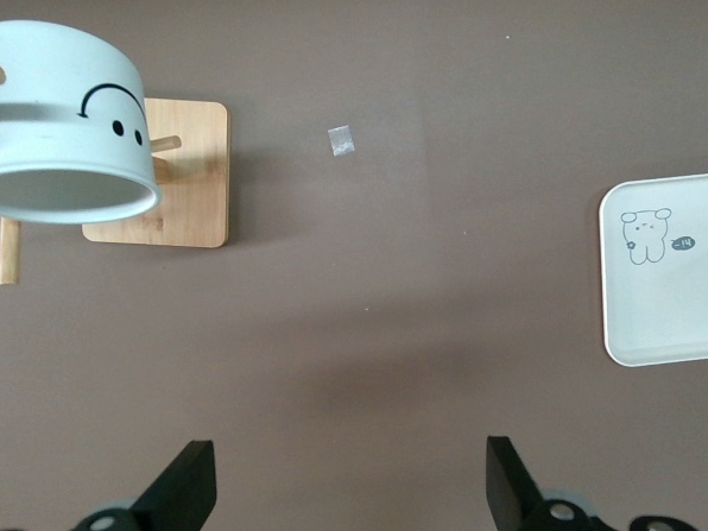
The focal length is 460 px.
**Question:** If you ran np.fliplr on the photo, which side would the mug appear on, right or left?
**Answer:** Right.

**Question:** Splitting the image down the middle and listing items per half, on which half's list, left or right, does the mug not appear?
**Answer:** Right.

